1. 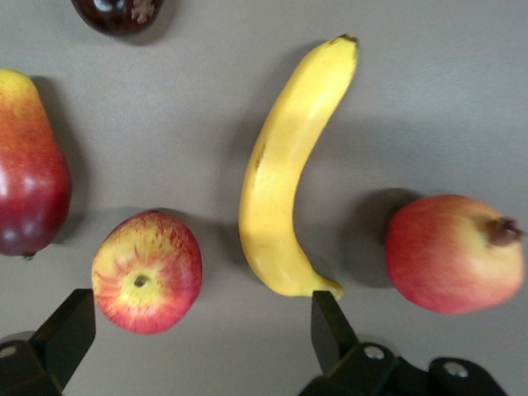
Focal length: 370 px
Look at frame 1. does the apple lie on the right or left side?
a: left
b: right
a
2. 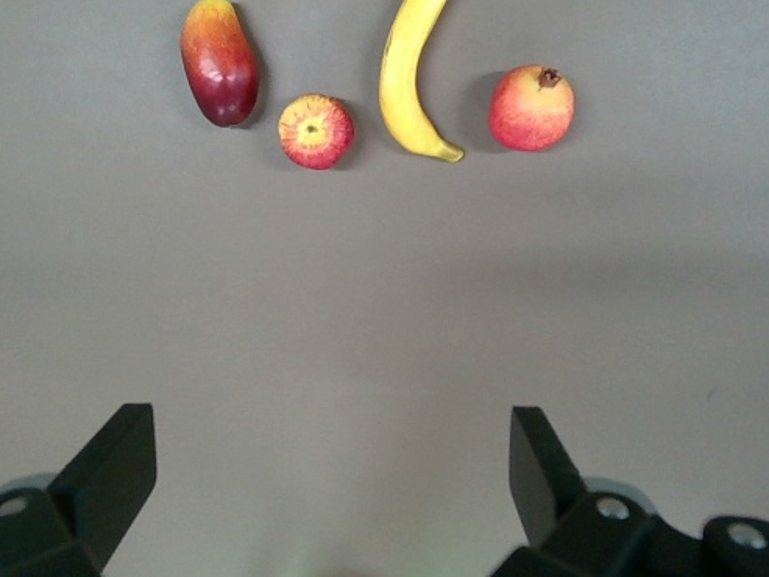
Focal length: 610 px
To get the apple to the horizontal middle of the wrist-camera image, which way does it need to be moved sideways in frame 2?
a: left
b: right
a
